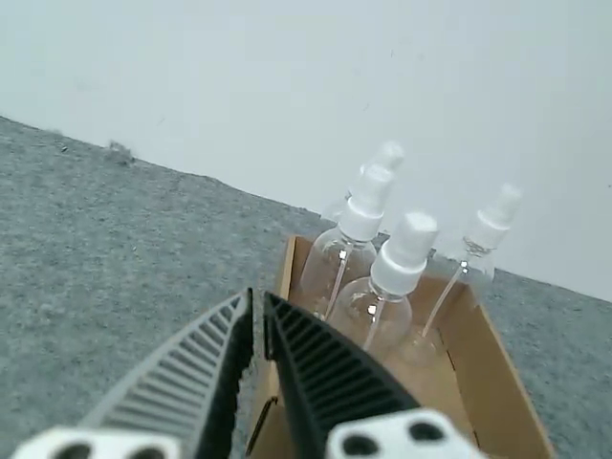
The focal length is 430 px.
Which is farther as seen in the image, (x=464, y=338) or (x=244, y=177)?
(x=244, y=177)

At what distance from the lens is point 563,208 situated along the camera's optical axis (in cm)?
45.7

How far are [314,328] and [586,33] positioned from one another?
40.2 centimetres

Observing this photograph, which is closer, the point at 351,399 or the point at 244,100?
the point at 351,399

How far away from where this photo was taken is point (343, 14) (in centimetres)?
39.4

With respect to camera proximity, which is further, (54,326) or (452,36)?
(452,36)

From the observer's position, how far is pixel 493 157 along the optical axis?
1.444ft

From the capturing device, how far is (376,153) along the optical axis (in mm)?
458

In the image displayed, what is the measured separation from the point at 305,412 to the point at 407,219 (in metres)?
0.134

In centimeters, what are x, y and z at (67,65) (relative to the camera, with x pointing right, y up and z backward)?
(-25.3, 18.1, -46.2)

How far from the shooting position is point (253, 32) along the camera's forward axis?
0.415m

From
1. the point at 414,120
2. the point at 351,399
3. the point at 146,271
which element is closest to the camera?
the point at 351,399

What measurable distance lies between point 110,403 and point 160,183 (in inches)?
12.68

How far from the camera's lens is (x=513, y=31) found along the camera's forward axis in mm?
378

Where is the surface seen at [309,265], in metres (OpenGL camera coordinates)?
(0.003, -0.020, -0.279)

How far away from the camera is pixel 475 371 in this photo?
299 mm

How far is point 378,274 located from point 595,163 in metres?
0.335

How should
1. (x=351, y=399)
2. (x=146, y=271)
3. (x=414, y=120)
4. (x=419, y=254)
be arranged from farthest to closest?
1. (x=414, y=120)
2. (x=146, y=271)
3. (x=419, y=254)
4. (x=351, y=399)

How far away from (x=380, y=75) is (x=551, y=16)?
15.0cm

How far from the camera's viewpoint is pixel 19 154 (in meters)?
0.368

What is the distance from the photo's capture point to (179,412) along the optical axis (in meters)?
0.085

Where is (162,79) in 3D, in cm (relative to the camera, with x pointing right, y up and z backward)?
(-14.9, 16.3, -45.4)
